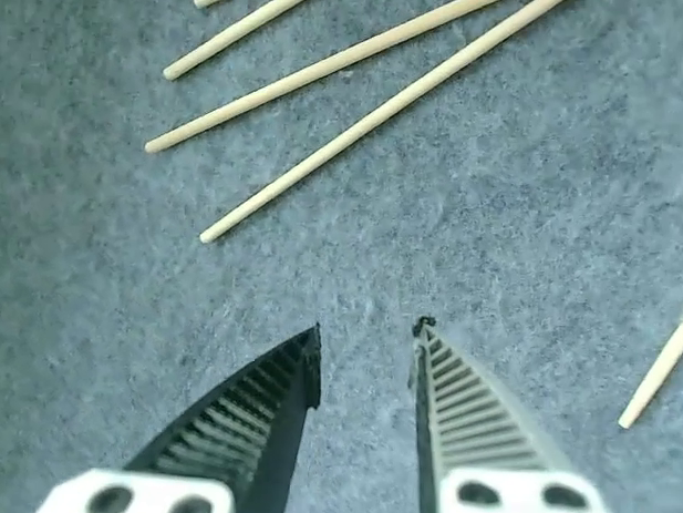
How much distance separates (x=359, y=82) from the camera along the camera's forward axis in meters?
0.198

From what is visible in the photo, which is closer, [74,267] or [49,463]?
[74,267]

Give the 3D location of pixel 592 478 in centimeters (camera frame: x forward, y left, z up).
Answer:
(21.3, -10.7, -9.4)

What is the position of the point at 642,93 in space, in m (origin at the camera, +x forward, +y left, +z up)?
(0.170, -0.103, 0.056)

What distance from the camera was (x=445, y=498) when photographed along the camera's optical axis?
7.2 cm

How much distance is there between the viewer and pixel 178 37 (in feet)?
0.712

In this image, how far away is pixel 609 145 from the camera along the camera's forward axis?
0.583 feet

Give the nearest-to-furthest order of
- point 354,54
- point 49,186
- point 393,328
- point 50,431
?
point 354,54 < point 393,328 < point 49,186 < point 50,431

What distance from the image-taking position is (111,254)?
0.262 meters

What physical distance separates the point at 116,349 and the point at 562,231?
23.5cm

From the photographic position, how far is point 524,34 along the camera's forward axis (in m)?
0.177

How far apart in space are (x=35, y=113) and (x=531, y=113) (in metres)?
0.235

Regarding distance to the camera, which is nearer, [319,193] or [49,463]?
[319,193]

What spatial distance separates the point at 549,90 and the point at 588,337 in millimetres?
96

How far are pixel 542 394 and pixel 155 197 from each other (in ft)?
0.649

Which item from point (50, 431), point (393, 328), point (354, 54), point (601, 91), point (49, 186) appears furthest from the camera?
point (50, 431)

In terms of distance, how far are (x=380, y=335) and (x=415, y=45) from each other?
0.121 m

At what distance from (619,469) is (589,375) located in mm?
44

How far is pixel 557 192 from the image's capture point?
0.187 metres

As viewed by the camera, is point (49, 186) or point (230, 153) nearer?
point (230, 153)

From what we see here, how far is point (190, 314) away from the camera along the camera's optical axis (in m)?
0.256

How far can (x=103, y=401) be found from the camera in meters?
0.293

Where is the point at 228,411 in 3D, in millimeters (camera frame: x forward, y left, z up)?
(95, 21, -29)
